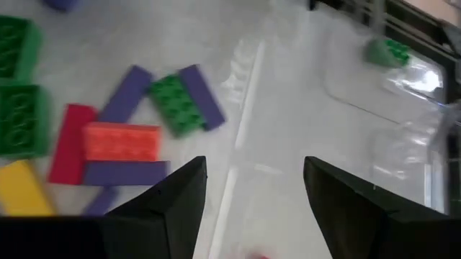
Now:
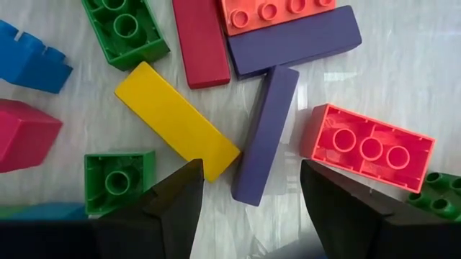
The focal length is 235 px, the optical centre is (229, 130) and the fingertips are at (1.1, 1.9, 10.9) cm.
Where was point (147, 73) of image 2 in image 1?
[20, 167]
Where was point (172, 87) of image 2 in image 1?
[34, 180]
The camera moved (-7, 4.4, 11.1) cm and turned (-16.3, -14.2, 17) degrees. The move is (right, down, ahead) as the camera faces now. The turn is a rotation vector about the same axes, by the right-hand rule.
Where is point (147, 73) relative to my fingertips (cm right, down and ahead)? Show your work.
Same point in image 1: (20, 167)
Lens distortion: small
Without the rotation = (20, 167) rotated by (16.3, 14.2, -17) degrees = (118, 141)
Parallax in y = 141 - 73 = 68 px
Pixels from centre = 141 - 130 = 11 px
Depth = (focal length * move down - pixels from centre * move ahead) / parallax = (235 * 4.4 - 11 * 11.1) / 68 = (1034 - 122.1) / 68 = 911.9 / 68 = 13.4 cm
Right of the camera = (x - centre x) * depth / focal length = (147 - 229) * 13.4 / 235 = -4.7 cm
Down from the camera = (y - centre y) * depth / focal length = (73 - 130) * 13.4 / 235 = -3.3 cm
Offset = (right, down, depth) - fingertips = (-4.7, -3.3, 13.4) - (1.1, 1.9, 10.9) = (-5.8, -5.2, 2.5) cm
Is that point where the fingertips would close? no
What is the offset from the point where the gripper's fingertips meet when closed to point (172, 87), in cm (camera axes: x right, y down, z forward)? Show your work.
Same point in image 1: (34, 180)
Lens distortion: small
Without the rotation = (34, 180) rotated by (16.3, 14.2, -17) degrees = (131, 148)
Parallax in y = 148 - 87 = 61 px
Pixels from centre = 148 - 130 = 18 px
Depth = (focal length * move down - pixels from centre * move ahead) / parallax = (235 * 4.4 - 18 * 11.1) / 61 = (1034 - 199.8) / 61 = 834.2 / 61 = 13.7 cm
Right of the camera = (x - centre x) * depth / focal length = (172 - 229) * 13.7 / 235 = -3.3 cm
Down from the camera = (y - centre y) * depth / focal length = (87 - 130) * 13.7 / 235 = -2.5 cm
Offset = (right, down, depth) - fingertips = (-3.3, -2.5, 13.7) - (1.1, 1.9, 10.9) = (-4.4, -4.4, 2.8) cm
Is that point where the fingertips would close? no
